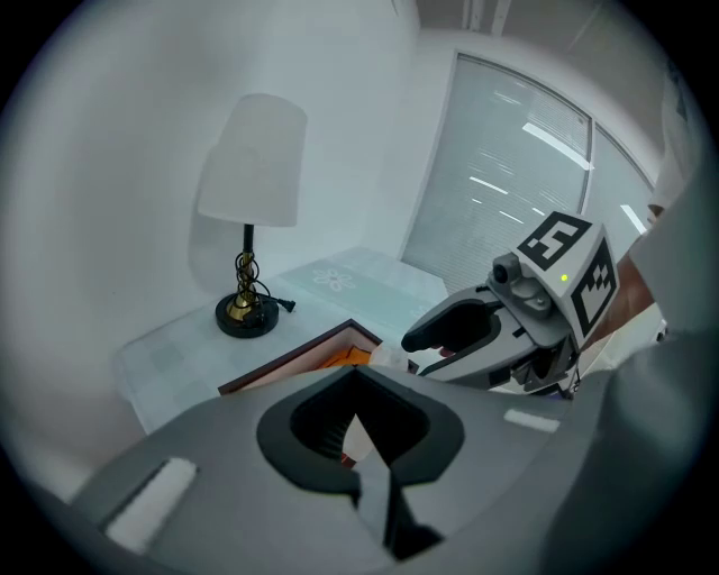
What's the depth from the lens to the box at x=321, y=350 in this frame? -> about 21.6 cm
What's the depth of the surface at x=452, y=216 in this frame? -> about 92.4 cm
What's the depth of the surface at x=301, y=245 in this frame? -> about 56.9 cm
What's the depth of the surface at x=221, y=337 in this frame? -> about 24.9 cm
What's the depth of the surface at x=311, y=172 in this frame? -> about 46.2 cm
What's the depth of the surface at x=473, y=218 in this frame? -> about 88.2 cm
